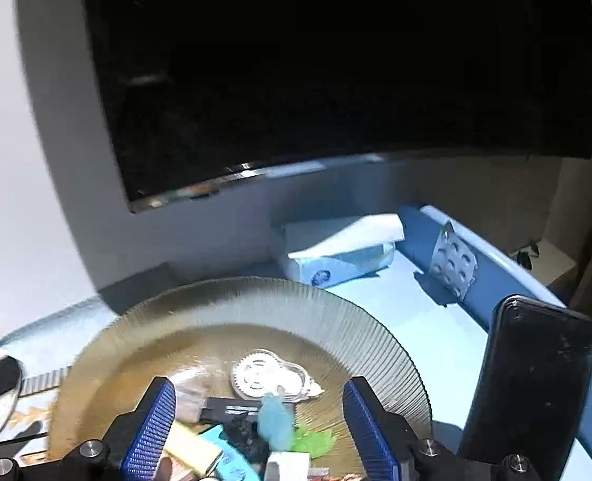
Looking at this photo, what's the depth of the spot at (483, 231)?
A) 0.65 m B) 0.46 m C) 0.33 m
A
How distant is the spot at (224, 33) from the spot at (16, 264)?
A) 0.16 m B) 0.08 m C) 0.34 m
C
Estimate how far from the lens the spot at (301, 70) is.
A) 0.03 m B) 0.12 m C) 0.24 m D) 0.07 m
C
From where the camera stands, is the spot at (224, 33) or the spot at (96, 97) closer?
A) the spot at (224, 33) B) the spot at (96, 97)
A
